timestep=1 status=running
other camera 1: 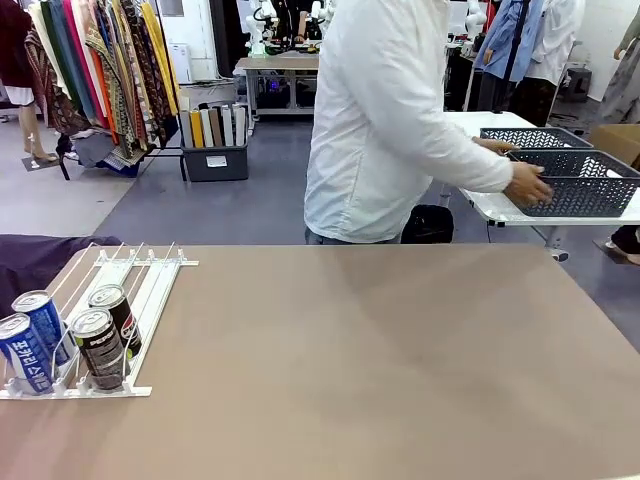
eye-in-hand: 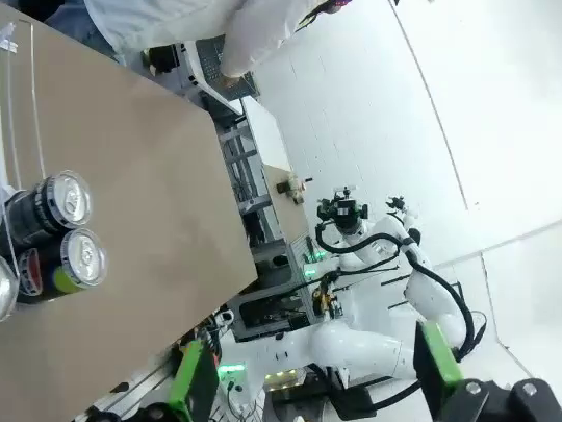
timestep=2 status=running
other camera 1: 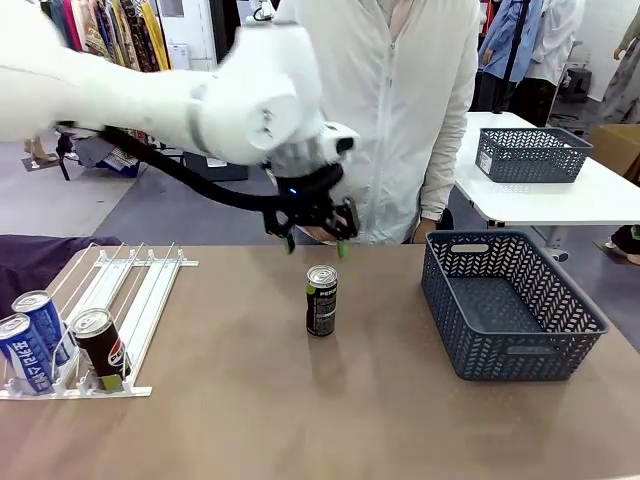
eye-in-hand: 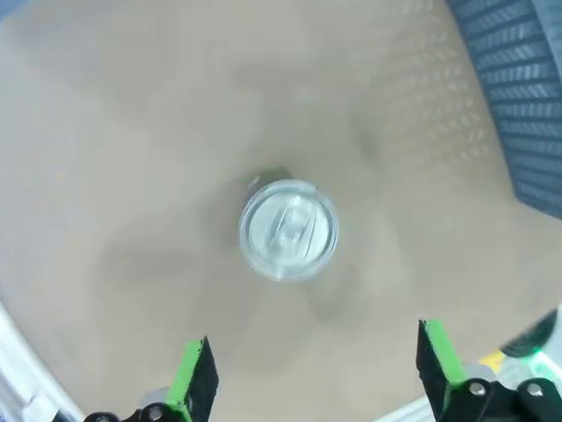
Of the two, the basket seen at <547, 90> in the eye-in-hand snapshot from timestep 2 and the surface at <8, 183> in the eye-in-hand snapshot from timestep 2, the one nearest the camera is the basket seen at <547, 90> in the eye-in-hand snapshot from timestep 2.
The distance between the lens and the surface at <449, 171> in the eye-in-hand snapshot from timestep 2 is 1.1 feet.
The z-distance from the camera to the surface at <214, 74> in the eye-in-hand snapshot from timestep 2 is 1.0 feet.
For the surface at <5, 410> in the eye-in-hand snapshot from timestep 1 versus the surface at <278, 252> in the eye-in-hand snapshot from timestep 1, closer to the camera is the surface at <5, 410> in the eye-in-hand snapshot from timestep 1.
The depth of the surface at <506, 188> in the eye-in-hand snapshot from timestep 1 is 13.1 feet.
